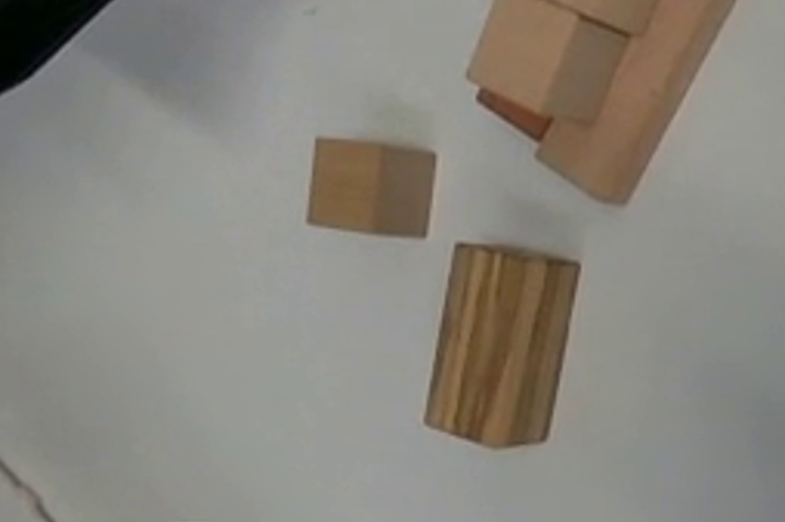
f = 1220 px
Determine the physical width of the small tan cube at (372, 189). I need it in m.
0.039 meters
How much distance separates the camera from the small tan cube at (372, 189) (m)?
0.396 meters
